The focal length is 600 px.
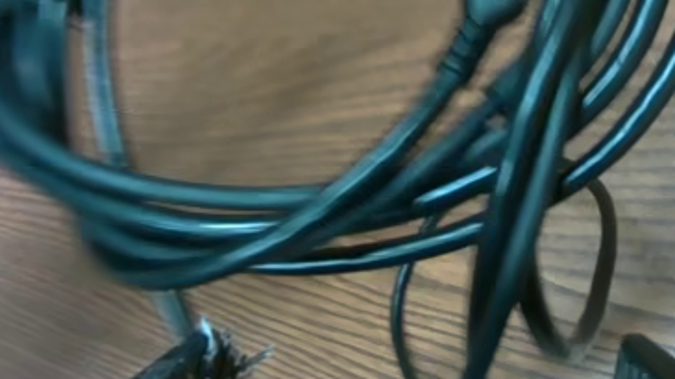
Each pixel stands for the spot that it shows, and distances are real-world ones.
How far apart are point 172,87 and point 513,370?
0.993ft

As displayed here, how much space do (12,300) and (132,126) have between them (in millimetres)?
131

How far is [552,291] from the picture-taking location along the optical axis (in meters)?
0.227

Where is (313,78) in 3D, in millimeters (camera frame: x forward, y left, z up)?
(354, 13, 65)

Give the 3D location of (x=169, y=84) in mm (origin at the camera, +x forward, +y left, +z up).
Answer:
(432, 114, 74)

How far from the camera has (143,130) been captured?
1.390 feet

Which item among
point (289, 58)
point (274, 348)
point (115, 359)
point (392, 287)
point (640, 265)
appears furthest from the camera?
point (289, 58)

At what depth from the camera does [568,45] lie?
0.299 ft

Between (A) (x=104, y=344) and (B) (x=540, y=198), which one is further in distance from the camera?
(A) (x=104, y=344)

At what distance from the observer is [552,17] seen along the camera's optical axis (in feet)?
0.302

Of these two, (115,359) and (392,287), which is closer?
(392,287)

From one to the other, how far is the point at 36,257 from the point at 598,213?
1.173ft

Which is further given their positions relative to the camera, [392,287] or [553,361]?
[392,287]

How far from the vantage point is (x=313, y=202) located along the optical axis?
0.340 feet

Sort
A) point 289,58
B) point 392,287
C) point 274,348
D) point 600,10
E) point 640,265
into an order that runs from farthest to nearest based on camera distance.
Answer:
point 289,58 > point 274,348 > point 392,287 > point 640,265 > point 600,10

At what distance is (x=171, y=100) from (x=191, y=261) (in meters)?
0.330

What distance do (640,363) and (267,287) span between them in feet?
0.789

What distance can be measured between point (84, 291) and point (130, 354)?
65mm

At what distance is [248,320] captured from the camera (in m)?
0.306

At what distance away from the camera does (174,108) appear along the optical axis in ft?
1.364

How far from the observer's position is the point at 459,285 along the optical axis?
0.250 metres

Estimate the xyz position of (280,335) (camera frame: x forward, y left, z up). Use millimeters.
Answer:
(292, 25, -67)

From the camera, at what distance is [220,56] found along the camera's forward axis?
414mm
